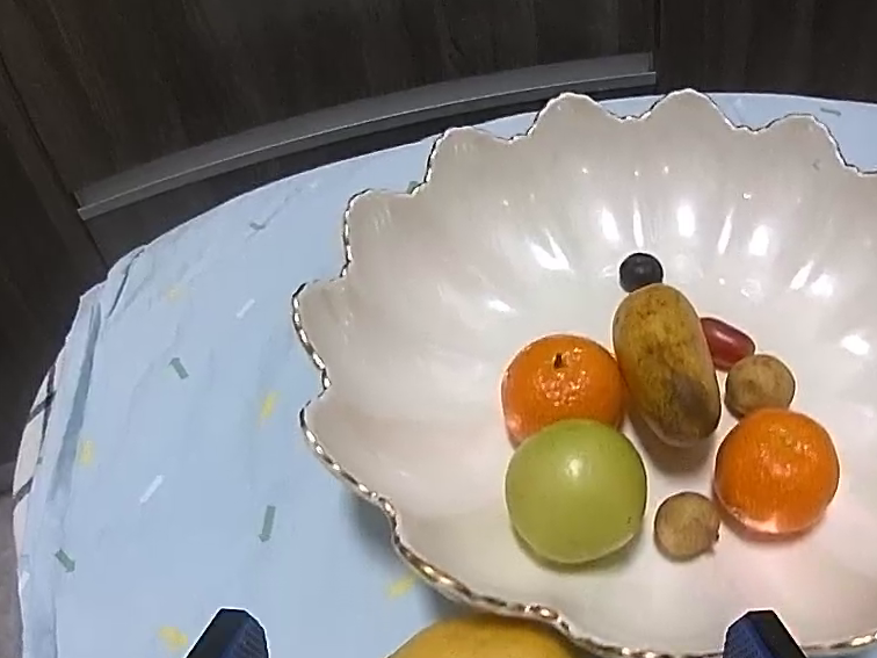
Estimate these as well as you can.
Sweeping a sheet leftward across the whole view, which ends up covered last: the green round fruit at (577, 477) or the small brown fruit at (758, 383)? the green round fruit
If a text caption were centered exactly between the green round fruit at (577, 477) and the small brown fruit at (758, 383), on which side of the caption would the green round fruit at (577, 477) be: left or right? left
